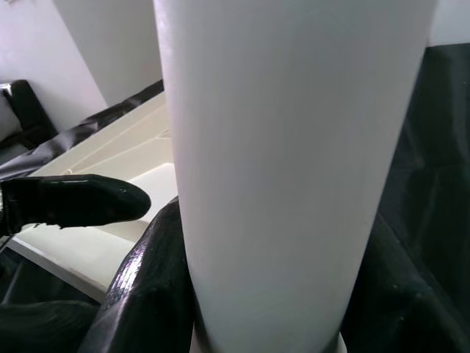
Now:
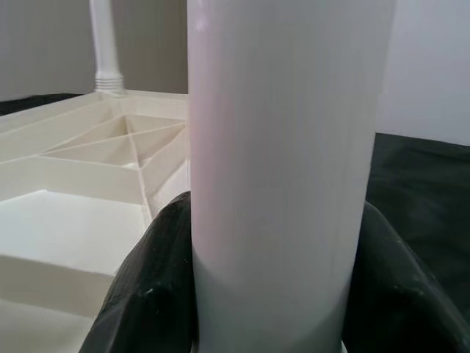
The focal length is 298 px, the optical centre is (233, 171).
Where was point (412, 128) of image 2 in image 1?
out of view
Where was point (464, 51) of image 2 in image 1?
out of view
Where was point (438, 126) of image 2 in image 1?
out of view
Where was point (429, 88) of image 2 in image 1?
out of view
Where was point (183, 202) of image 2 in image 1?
on the gripper
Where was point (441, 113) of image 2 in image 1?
out of view
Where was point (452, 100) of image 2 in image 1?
out of view
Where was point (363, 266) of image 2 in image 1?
on the gripper
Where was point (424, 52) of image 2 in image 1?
out of view
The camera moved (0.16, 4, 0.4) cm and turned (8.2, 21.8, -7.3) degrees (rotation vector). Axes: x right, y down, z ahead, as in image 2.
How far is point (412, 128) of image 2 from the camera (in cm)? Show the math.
In image 1: out of view, so can't triangulate
Depth: about 42.3 cm
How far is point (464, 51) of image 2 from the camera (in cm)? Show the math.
In image 1: out of view, so can't triangulate
Depth: about 37.7 cm
